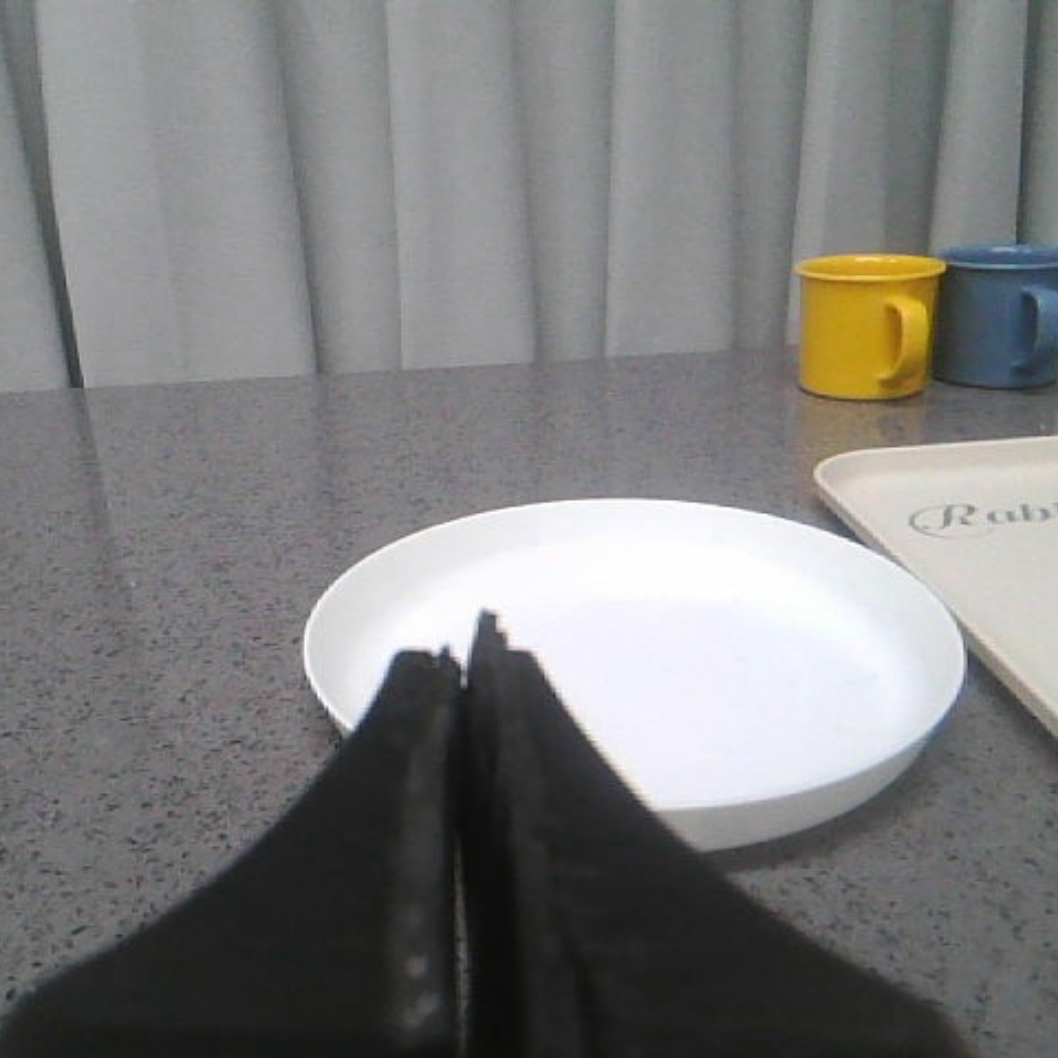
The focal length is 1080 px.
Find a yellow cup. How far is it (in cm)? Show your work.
Position in the image: (867, 303)
Opposite edges: (801, 326), (931, 326)
Apparent span = 931 - 801 = 130 px
Actual span: about 7.1 cm
Distance from the camera = focal length * actual span / apparent span = 1080 * 7.1 / 130 = 59.0 cm
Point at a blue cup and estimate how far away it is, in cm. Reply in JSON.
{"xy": [1003, 296], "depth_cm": 57.1}
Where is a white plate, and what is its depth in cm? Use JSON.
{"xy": [759, 671], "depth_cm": 32.4}
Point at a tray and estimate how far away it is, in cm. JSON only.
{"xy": [1037, 534], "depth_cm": 39.8}
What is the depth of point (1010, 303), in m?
0.571
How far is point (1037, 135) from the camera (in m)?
0.703
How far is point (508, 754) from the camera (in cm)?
9.2
